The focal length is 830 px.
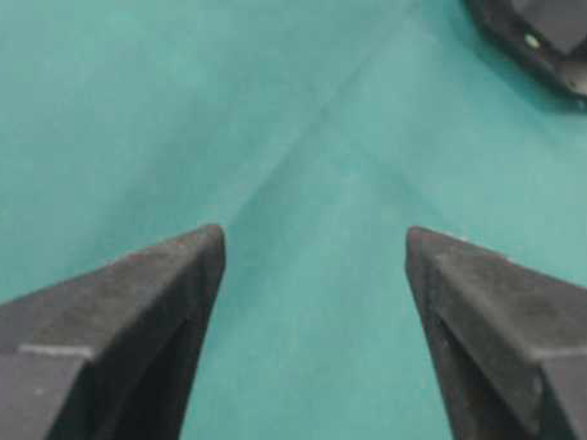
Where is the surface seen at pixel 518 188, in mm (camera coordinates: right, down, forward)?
(150, -21, 547)

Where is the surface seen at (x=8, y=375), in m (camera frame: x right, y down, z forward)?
(-0.028, 0.015, 0.082)

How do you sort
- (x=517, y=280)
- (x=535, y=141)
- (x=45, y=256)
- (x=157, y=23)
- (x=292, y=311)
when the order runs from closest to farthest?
(x=517, y=280), (x=45, y=256), (x=292, y=311), (x=157, y=23), (x=535, y=141)

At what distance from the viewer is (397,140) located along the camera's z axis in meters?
0.508

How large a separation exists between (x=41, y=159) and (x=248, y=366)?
0.421 ft

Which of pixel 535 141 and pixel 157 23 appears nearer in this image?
pixel 157 23

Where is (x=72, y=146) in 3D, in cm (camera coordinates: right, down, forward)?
(-10.0, -3.3, 38.1)

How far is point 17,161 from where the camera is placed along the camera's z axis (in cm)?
36.2

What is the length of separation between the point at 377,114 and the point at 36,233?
0.785 feet

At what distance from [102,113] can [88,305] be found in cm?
31.0

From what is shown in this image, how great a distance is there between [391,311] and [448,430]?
65 mm

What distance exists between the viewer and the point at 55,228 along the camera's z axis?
35.3cm

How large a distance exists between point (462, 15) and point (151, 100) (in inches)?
12.32

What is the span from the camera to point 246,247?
40.0 cm

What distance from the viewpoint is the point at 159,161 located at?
0.402 meters

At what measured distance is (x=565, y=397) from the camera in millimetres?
84

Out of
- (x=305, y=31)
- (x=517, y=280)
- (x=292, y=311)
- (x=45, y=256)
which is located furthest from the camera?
(x=305, y=31)

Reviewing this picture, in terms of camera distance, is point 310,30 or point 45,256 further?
point 310,30

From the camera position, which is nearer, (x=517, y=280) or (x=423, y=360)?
(x=517, y=280)

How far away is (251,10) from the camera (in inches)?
19.82

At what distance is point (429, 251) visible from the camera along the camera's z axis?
138 mm

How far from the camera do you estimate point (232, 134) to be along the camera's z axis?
43.7 cm

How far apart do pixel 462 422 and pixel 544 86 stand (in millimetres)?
557
